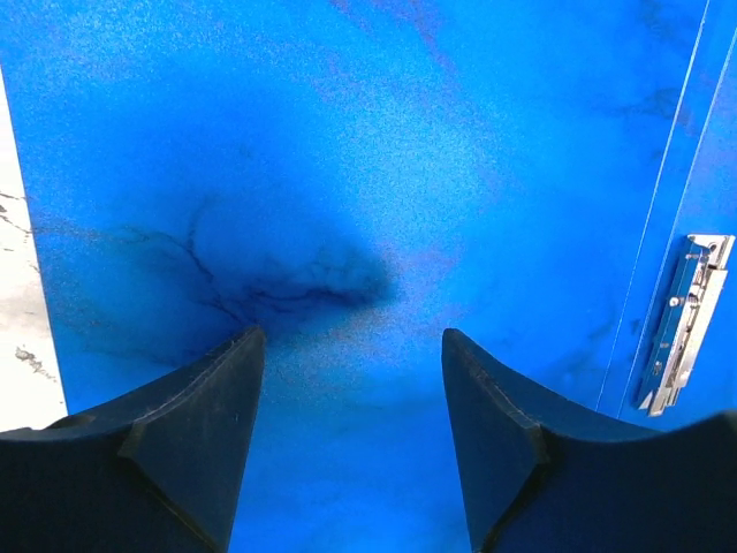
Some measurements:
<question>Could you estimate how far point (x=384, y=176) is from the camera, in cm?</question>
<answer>Looks like 15.2 centimetres.</answer>
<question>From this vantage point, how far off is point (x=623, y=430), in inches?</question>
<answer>2.7 inches.</answer>
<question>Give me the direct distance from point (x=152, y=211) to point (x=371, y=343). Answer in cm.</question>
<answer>Best guess: 8.9 centimetres.</answer>
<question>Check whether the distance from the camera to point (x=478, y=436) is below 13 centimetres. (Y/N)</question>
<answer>Y.</answer>
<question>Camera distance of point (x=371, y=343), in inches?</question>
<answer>Maybe 6.8 inches.</answer>
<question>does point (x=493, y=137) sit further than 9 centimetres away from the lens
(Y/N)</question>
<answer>Y.</answer>
